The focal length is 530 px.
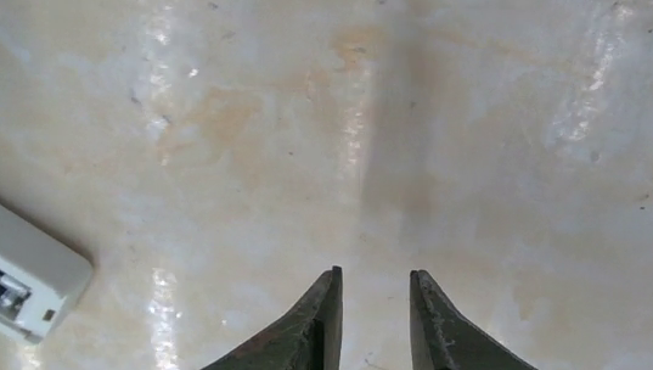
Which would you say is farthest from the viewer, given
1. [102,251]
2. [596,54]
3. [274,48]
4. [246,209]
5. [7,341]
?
[7,341]

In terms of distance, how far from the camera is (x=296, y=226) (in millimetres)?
181

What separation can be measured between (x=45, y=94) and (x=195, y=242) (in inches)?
2.63

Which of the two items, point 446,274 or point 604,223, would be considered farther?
point 446,274

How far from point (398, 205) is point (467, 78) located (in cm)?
4.6

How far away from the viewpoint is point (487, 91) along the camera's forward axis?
0.15m

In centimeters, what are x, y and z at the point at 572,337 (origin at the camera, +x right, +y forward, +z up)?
(8.7, 17.5, -5.4)

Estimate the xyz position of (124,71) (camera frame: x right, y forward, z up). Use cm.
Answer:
(-6.1, 17.1, 3.5)

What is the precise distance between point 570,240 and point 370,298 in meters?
0.07

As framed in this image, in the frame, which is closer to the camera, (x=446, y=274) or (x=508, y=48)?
(x=508, y=48)

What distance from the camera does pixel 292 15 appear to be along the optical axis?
152 mm

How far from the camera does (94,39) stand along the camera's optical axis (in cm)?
16.8

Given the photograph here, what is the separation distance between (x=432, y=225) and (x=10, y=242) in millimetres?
144

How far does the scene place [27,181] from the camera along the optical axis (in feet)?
0.65

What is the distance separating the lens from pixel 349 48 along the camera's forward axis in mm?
152

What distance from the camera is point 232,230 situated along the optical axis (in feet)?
0.61

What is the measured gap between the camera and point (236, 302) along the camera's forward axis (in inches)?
7.91

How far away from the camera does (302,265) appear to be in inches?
7.37

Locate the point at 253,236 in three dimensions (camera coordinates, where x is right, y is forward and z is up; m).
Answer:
(-0.025, 0.187, -0.018)

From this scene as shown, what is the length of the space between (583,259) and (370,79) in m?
0.09

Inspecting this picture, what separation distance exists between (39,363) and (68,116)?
12.2cm

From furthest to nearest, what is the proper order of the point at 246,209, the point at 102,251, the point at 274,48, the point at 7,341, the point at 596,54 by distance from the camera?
the point at 7,341, the point at 102,251, the point at 246,209, the point at 274,48, the point at 596,54

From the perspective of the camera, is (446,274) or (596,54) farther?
(446,274)
